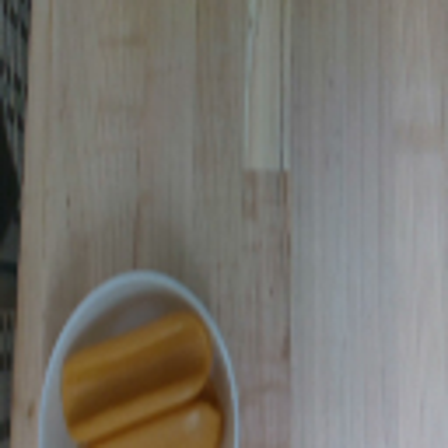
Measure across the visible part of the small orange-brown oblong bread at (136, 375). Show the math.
Physical size: about 9.1 cm
Edges: (64, 406), (209, 345)
Size in the image = sqrt((209 - 64)^2 + (406 - 345)^2) = 157 px
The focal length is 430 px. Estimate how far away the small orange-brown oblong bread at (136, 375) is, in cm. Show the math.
Distance = focal length * physical size / size in the image = 430 * 9.1 / 157 = 24.9 cm
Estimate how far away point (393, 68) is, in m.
0.292
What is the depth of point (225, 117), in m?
0.296
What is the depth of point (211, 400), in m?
0.269
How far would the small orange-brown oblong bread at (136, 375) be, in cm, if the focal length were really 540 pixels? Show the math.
Distance = focal length * physical size / size in the image = 540 * 9.1 / 157 = 31.3 cm
